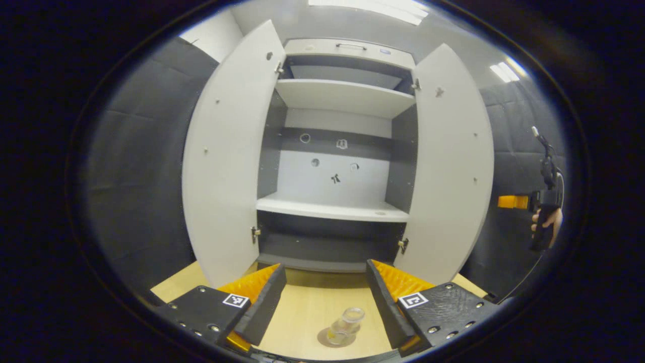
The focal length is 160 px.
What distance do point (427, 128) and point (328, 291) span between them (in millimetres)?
689

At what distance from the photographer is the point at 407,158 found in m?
0.523

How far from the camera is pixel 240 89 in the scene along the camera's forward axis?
9.87 inches

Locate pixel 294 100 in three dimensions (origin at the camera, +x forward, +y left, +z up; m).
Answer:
(0.589, 0.122, 0.402)

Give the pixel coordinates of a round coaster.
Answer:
(324,337)

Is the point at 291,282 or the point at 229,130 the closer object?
the point at 229,130

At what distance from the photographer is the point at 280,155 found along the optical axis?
69.9 centimetres

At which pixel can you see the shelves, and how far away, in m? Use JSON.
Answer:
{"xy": [330, 207], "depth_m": 0.516}

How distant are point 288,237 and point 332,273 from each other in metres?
0.252

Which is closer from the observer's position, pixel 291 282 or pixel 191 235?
pixel 191 235

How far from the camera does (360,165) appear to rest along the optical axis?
702mm

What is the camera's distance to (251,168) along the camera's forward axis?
1.287 ft

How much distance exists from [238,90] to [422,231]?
595 mm

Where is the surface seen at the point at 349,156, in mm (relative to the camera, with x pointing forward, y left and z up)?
(697, -118, 142)

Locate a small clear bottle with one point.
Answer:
(347,322)

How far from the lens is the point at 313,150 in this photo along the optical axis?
0.695 meters

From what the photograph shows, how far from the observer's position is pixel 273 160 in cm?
61.4

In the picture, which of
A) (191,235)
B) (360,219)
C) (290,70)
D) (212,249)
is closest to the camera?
(191,235)

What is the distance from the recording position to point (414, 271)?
333 mm

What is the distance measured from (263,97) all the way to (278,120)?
0.695 feet
